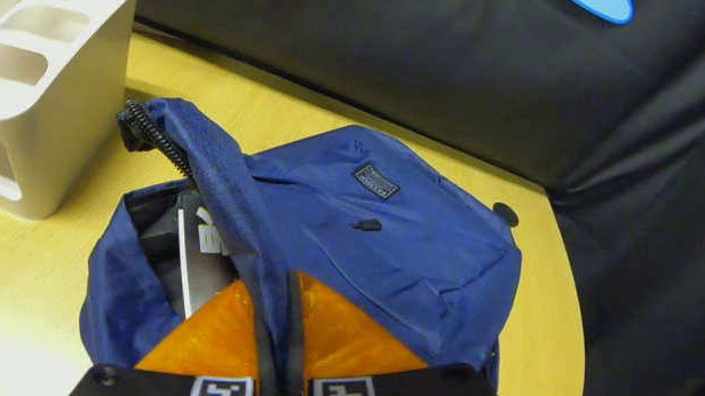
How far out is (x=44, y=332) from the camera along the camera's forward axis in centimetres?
19.7

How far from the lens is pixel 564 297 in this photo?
528 mm

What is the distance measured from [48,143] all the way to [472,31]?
50.2 centimetres

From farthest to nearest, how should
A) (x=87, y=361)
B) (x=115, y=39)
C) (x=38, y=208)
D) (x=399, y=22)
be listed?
(x=399, y=22) > (x=115, y=39) > (x=38, y=208) > (x=87, y=361)

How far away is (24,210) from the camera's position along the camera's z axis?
8.86 inches

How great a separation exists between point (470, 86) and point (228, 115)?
0.356m

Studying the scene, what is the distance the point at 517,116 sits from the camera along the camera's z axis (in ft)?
1.796

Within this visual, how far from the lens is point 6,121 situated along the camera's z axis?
15.2 cm

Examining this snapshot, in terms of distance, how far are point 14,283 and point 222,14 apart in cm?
46.7

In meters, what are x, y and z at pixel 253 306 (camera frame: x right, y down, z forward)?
(-0.032, 0.043, 0.118)

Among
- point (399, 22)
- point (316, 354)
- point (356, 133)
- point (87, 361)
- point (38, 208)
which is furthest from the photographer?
point (356, 133)

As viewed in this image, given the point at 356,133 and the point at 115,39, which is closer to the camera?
the point at 115,39

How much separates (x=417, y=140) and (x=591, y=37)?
1.138 feet

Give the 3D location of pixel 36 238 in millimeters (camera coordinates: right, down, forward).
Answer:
(-268, 60, 233)

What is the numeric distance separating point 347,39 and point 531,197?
19.22 inches

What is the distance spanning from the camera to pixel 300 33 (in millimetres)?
455

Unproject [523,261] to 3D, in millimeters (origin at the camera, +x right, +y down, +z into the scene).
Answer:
(274, 126, 538)

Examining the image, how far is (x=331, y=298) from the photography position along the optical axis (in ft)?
0.431

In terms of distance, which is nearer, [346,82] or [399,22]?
[399,22]

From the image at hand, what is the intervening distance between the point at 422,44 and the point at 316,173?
249 millimetres

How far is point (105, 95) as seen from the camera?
0.297 m

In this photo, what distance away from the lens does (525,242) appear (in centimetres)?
57.1
